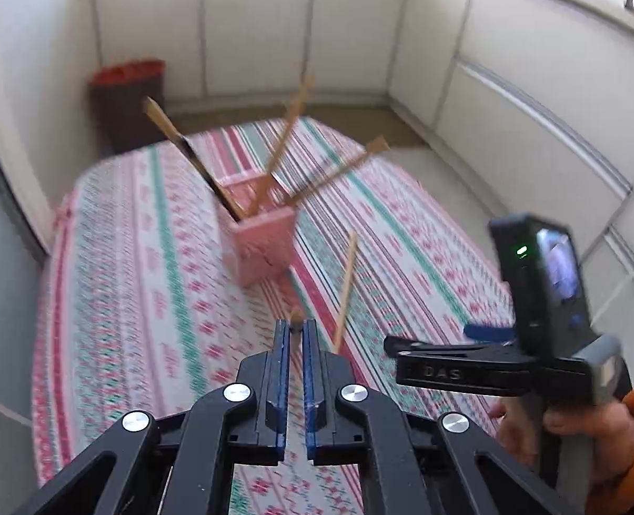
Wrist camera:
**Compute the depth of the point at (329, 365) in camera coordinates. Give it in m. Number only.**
0.10

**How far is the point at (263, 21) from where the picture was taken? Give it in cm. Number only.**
96

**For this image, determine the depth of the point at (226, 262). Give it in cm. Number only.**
38

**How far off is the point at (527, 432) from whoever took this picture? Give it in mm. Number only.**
145

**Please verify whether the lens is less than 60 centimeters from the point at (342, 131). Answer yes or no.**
no

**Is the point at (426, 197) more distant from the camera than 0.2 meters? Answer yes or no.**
yes

